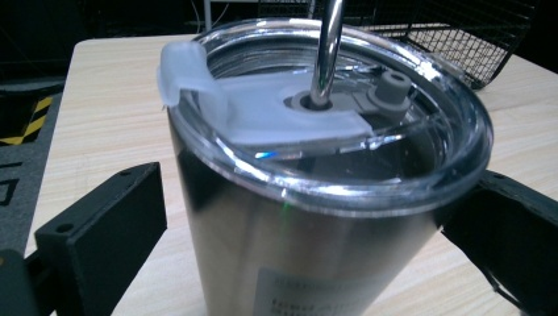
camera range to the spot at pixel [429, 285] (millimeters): 225
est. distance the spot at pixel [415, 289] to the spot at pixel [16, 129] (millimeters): 1557
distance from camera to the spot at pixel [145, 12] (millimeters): 1763
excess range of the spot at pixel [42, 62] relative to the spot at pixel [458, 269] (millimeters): 1198
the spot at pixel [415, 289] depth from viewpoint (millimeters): 222
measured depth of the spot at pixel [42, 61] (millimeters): 1432
